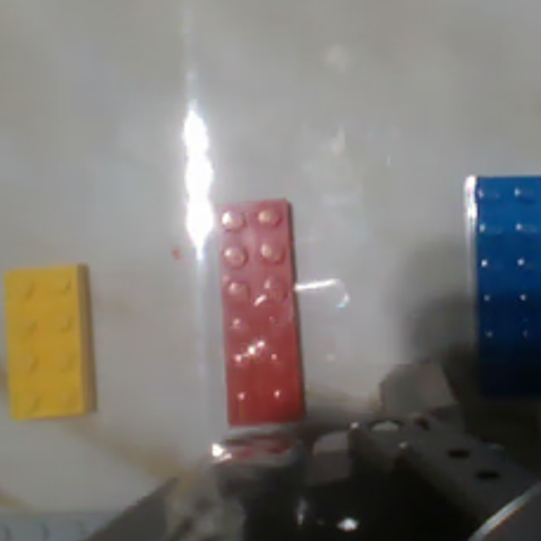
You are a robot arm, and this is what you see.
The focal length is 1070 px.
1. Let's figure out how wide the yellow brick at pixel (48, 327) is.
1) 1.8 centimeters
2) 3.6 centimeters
1
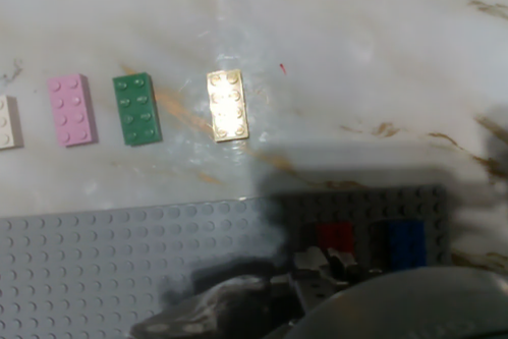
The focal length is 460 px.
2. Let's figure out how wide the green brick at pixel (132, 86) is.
1.7 centimeters
